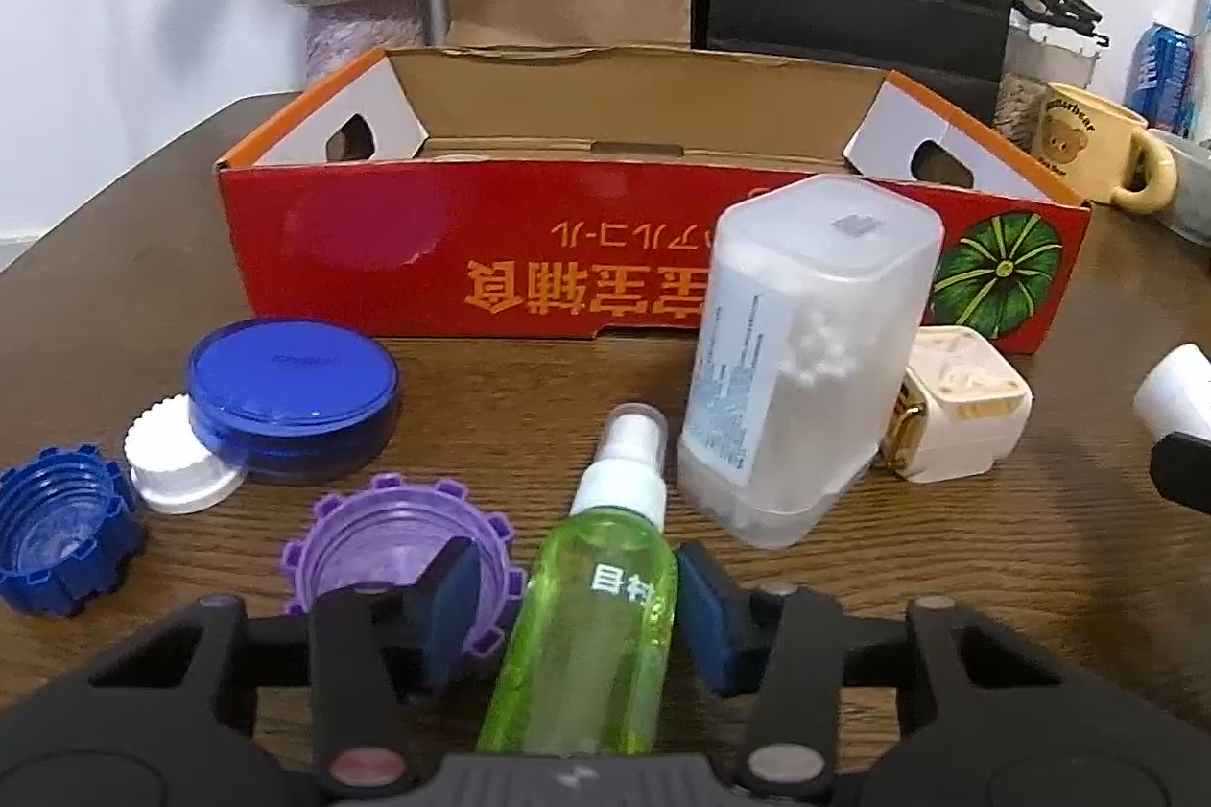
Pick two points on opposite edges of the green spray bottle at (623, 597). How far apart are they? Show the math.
True size ≈ 2.9 cm
Endpoints: (533, 568), (674, 614)
Size in pixels = sqrt((674 - 533)^2 + (614 - 568)^2) = 148 px
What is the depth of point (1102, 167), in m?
0.43
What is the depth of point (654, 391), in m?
0.24
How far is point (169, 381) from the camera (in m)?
0.24
